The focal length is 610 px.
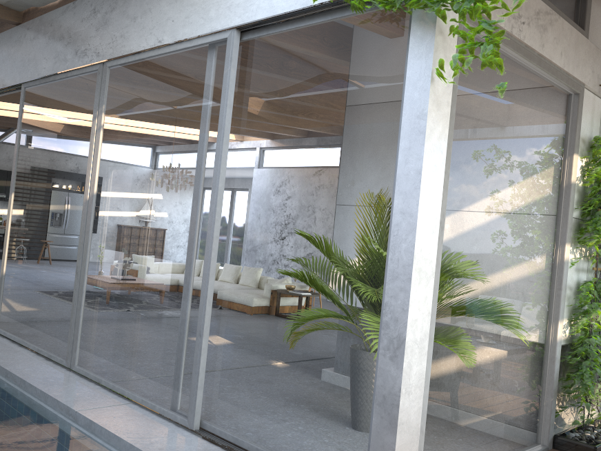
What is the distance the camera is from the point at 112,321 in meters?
4.94

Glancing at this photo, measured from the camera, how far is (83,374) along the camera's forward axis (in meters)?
5.19

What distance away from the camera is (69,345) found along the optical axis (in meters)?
5.41

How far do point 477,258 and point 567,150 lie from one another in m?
1.44

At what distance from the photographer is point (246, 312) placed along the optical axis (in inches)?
156

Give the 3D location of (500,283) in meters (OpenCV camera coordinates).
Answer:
(1.23, 0.36, 3.79)

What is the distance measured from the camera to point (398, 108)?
128 inches

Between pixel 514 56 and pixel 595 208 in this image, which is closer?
pixel 514 56

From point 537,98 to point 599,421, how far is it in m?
2.61

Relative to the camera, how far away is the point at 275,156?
3886 mm

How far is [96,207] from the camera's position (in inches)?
208

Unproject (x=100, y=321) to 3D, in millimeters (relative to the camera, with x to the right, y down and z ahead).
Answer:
(-1657, 793, 5073)

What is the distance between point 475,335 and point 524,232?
0.83 metres

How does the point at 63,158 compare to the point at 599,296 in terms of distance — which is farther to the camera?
the point at 63,158

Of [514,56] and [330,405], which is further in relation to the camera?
[514,56]

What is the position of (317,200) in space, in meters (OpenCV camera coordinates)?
(0.10, -0.15, 3.60)

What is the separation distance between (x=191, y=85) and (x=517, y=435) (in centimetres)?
332

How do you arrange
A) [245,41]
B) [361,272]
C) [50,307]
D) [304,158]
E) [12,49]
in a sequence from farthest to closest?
[12,49] > [50,307] > [245,41] > [304,158] > [361,272]

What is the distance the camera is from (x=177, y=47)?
460 cm

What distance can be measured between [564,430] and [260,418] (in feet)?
7.82

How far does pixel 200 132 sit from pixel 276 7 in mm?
1023

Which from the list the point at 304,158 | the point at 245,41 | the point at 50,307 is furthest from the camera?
the point at 50,307

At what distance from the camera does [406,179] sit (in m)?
3.06
